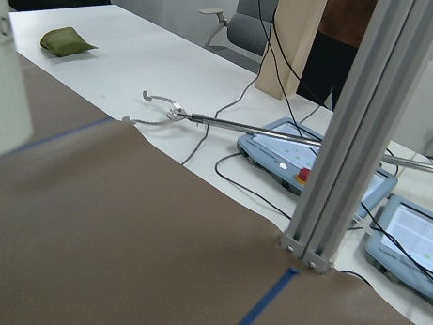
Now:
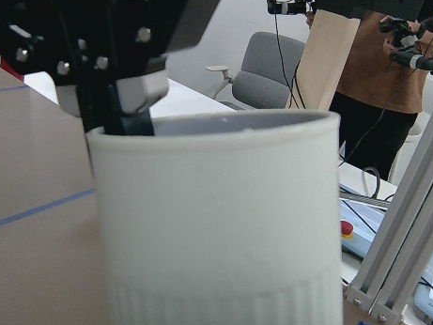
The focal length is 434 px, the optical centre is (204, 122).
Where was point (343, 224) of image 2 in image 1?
[303, 170]
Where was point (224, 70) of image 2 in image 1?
[218, 13]
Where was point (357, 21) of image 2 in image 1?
out of view
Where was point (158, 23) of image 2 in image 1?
out of view
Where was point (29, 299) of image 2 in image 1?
out of view
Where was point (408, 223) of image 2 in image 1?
[334, 173]
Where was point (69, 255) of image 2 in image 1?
[3, 206]
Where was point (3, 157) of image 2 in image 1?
out of view
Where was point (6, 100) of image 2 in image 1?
out of view
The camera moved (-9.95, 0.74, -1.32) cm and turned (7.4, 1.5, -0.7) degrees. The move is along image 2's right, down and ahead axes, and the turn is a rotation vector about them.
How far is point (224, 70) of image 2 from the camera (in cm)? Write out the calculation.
Match in image 1: (218, 13)
Lens distortion: small
Without the rotation = (218, 13) rotated by (-7.4, -1.5, 0.7) degrees = (207, 71)
Parallax in x = 207 - 224 = -17 px
Pixels from centre = 207 - 204 = 3 px
Depth = (focal length * move right - pixels from centre * move ahead) / parallax = (434 * (-9.95) - 3 * (-1.32)) / (-17) = (-4318.3 - (-3.96)) / (-17) = -4314.34 / (-17) = 253.8 cm
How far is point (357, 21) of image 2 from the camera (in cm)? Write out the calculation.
Match in image 1: out of view, so can't triangulate
Estimated depth ≈ 115.9 cm
